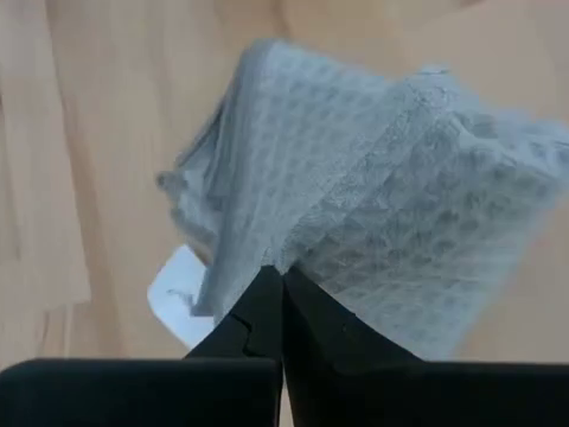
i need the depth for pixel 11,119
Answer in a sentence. The camera sees pixel 11,119 at a depth of 22.9 centimetres.
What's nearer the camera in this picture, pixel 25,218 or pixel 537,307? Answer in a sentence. Measured from the camera, the closer of pixel 25,218 and pixel 537,307 is pixel 537,307.
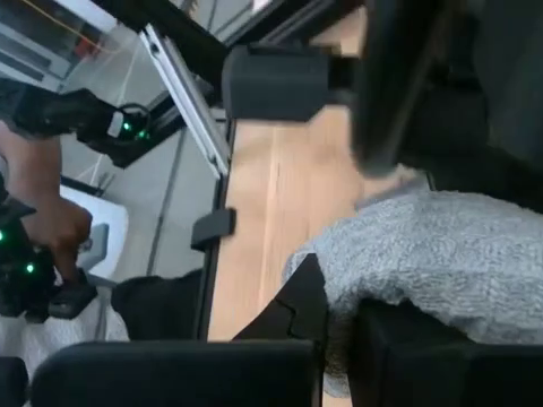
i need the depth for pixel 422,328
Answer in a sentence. The camera sees pixel 422,328 at a depth of 6.1 centimetres.
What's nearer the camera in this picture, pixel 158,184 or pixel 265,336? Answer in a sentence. Measured from the camera, the closer of pixel 158,184 and pixel 265,336 is pixel 265,336.
